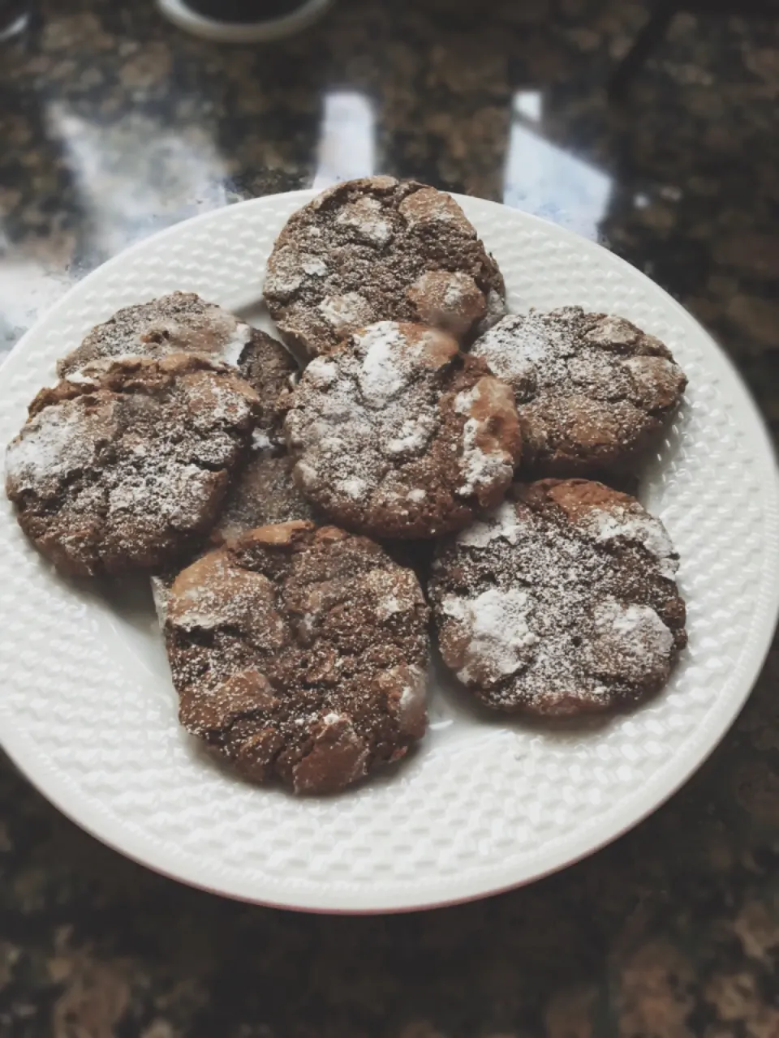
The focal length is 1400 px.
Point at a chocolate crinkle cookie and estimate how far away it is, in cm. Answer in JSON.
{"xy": [300, 654], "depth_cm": 37.9}
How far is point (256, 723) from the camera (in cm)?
37.1
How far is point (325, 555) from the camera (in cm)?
38.7
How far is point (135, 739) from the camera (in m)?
0.38
